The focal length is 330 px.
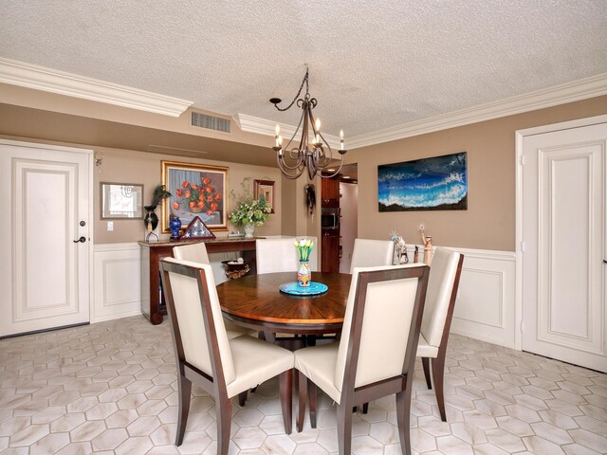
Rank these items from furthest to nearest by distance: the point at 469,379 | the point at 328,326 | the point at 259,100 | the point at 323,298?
the point at 259,100 > the point at 469,379 > the point at 323,298 > the point at 328,326

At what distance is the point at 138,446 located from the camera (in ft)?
5.80

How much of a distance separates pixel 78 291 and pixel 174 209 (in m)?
1.43

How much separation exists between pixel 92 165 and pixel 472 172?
13.8 feet

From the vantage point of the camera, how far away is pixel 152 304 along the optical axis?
376 cm

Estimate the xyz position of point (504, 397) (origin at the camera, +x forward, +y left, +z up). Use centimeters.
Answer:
(229, -139, -118)

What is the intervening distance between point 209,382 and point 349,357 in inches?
27.9

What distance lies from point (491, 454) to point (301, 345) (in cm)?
118

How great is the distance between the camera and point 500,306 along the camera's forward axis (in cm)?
329

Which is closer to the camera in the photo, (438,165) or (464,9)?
(464,9)

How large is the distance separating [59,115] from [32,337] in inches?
90.3

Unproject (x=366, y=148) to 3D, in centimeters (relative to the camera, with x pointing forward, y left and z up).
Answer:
(457, -87, 109)

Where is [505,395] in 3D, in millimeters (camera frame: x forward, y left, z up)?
(2314, -1416, -1177)

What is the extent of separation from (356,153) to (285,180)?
1.24 metres

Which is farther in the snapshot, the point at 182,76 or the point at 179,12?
the point at 182,76

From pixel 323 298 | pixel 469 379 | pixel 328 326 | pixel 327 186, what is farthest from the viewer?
pixel 327 186

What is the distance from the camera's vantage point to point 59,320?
369cm

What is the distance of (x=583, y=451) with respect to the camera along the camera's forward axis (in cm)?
175

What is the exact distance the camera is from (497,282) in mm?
3309

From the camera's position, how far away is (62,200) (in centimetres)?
368

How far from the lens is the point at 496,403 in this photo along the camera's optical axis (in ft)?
7.28

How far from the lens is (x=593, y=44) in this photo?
7.18 feet

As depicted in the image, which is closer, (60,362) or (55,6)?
(55,6)
